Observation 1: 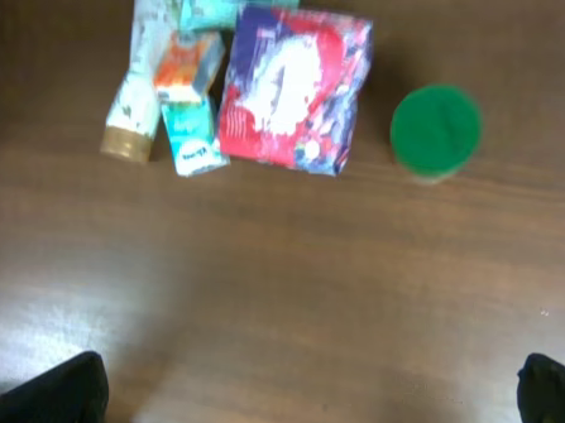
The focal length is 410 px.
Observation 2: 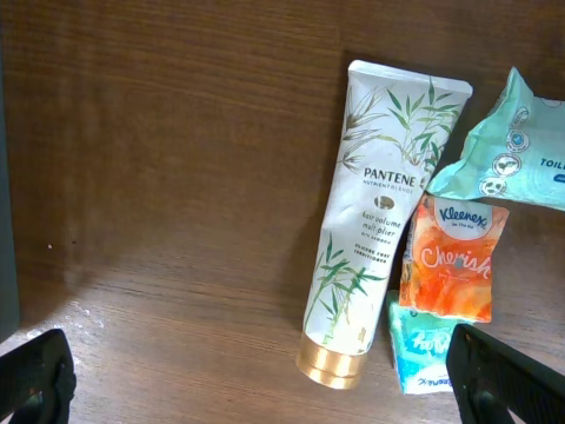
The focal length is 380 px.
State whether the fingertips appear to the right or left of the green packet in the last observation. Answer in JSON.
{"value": "left"}
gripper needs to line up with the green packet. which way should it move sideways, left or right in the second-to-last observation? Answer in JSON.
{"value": "left"}
